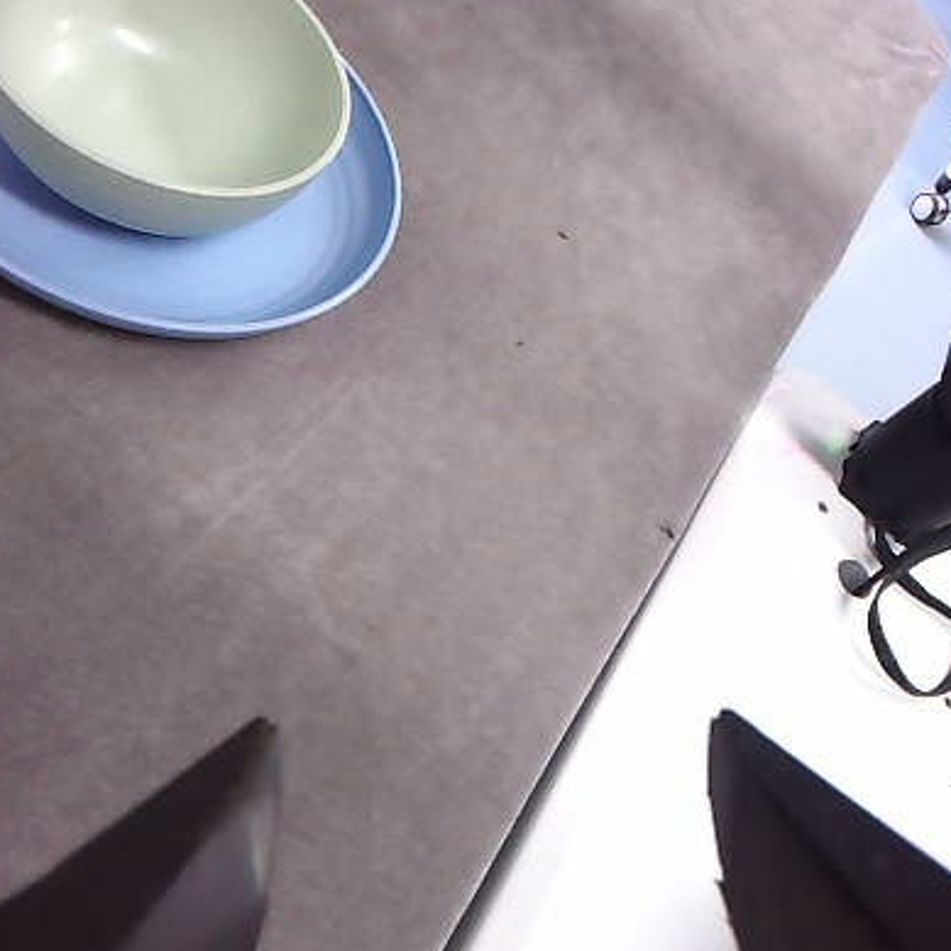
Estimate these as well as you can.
the bowl located at <155, 74> vertical displacement from gripper boresight, wrist camera - 6.7 cm up
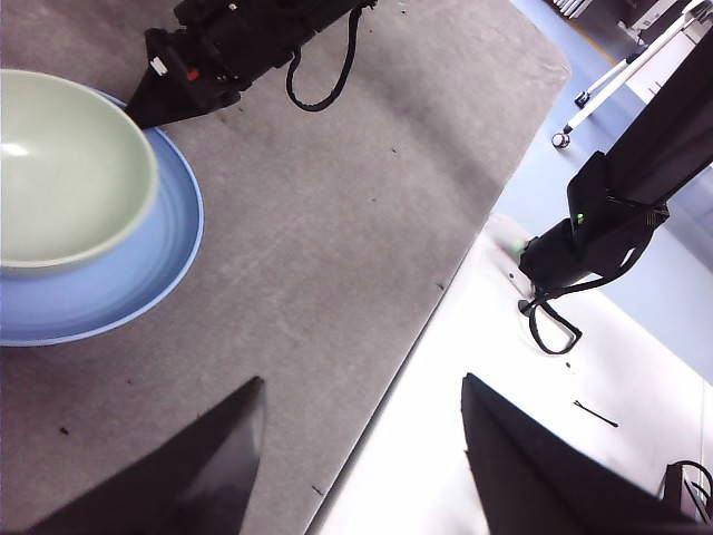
the bowl located at <78, 169> vertical displacement from gripper boresight, wrist camera - 1.2 cm up
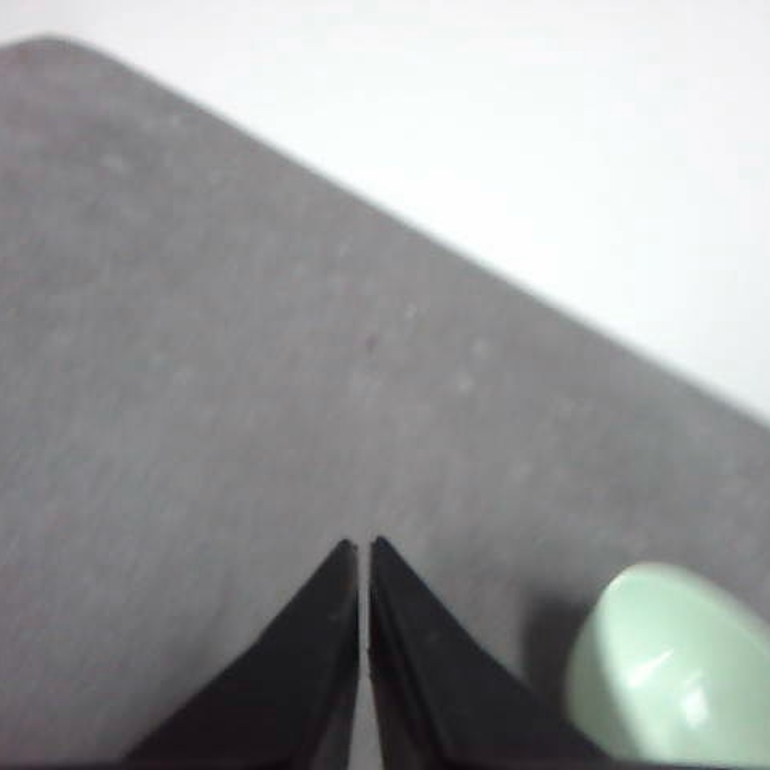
the green bowl located at <679, 677> vertical displacement from gripper boresight, wrist camera - 18.2 cm down
